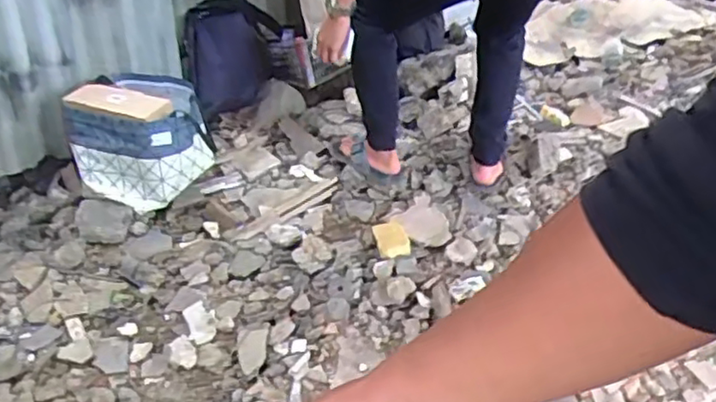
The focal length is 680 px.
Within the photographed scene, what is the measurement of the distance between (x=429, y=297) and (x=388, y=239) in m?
0.172

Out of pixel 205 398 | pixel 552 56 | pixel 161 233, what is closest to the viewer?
pixel 205 398

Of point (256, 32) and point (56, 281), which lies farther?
point (256, 32)

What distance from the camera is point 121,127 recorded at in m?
1.511

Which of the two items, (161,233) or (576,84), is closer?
(161,233)

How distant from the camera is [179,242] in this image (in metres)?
1.597

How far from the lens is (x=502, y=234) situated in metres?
1.639

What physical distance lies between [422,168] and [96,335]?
933 mm

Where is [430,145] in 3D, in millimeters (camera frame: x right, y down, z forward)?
(211, -161, 1967)

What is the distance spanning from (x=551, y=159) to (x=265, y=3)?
93.3cm

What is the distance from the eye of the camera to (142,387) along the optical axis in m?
1.299

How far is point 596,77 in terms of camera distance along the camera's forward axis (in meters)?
2.351

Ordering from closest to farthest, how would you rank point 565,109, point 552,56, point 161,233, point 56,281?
1. point 56,281
2. point 161,233
3. point 565,109
4. point 552,56

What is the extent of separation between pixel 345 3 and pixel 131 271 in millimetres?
759

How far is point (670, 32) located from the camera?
8.597 feet

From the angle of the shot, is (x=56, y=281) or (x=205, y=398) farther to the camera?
(x=56, y=281)

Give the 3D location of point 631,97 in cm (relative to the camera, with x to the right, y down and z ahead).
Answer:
(89.6, -34.1, 221.1)

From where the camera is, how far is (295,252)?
1573 mm

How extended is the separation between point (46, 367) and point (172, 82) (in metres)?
0.740

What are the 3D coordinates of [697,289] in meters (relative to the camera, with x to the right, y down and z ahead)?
(0.143, 0.037, 0.285)

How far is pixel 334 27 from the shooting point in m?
1.410

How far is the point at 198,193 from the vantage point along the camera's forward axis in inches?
66.33

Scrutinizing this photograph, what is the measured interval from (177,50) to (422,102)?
0.768m
